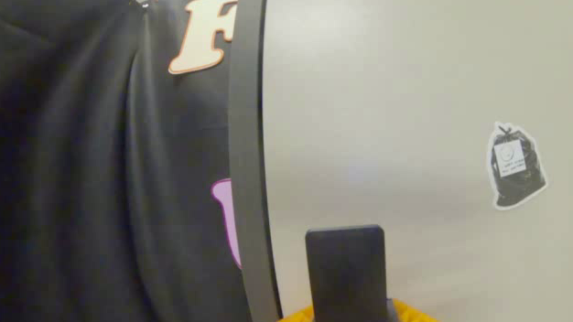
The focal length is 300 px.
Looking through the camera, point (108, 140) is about 751 mm away.
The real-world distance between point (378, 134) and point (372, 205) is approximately 43 mm.
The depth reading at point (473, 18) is 142 mm.
